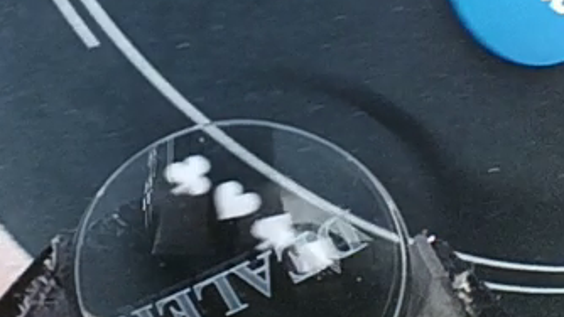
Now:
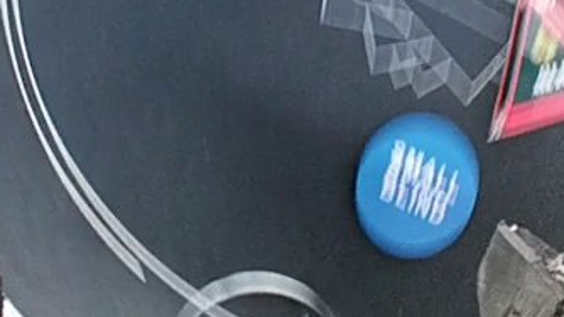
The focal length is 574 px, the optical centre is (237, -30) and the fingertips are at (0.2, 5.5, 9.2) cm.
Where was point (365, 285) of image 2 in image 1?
[454, 102]
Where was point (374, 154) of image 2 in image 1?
out of view
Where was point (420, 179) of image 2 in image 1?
out of view
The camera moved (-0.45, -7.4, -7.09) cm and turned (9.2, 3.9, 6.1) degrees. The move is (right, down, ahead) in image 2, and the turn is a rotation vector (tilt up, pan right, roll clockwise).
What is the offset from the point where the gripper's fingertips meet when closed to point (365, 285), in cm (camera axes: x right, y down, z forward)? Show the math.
Same point in image 1: (454, 102)
Lens distortion: too large to triangulate
Estimated depth ≈ 18.7 cm
Right of the camera ≈ 4.7 cm
Down from the camera ≈ 11.7 cm
Offset = (right, down, depth) - fingertips = (4.7, 11.7, 18.7) - (0.2, 5.5, 9.2) = (4.5, 6.2, 9.5) cm
If I closed now, would that point be between the fingertips? no
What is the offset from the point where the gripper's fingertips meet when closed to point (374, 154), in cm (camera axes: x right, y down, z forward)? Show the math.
Same point in image 1: out of view, so can't triangulate
Estimated depth ≈ 20.3 cm
Right of the camera ≈ 5.1 cm
Down from the camera ≈ 6.9 cm
Offset = (right, down, depth) - fingertips = (5.1, 6.9, 20.3) - (0.2, 5.5, 9.2) = (4.9, 1.4, 11.1) cm
If I closed now, would that point be between the fingertips? no
